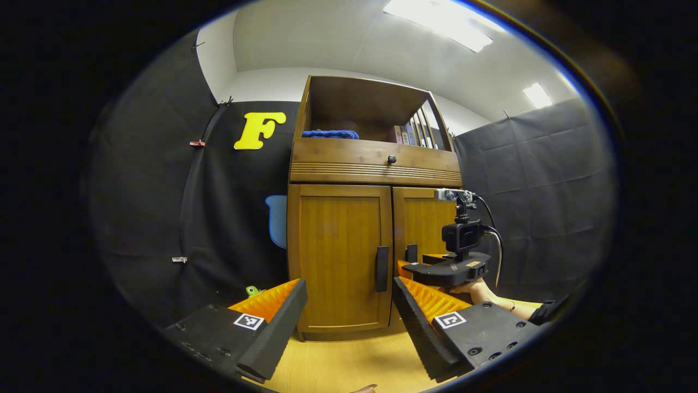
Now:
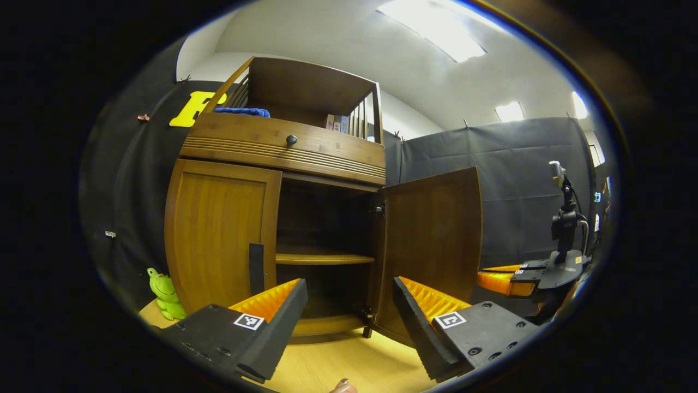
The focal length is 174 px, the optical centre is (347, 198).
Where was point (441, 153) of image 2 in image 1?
[492, 145]
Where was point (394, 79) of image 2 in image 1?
[425, 76]
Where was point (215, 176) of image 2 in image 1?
[333, 196]
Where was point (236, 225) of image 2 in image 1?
[361, 235]
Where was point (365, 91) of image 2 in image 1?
[420, 100]
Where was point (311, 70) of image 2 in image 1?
[368, 85]
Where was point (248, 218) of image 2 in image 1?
[370, 227]
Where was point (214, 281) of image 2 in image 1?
[338, 285]
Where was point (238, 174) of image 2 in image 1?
[354, 193]
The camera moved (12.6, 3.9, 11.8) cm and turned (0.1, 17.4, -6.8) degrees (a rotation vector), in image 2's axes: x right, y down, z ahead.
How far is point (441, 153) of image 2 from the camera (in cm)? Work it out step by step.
Same point in image 1: (492, 145)
Lens distortion: too large to triangulate
Depth by eye ≈ 118.8 cm
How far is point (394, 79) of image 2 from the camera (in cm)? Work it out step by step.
Same point in image 1: (425, 76)
Lens distortion: too large to triangulate
Depth by eye ≈ 163.8 cm
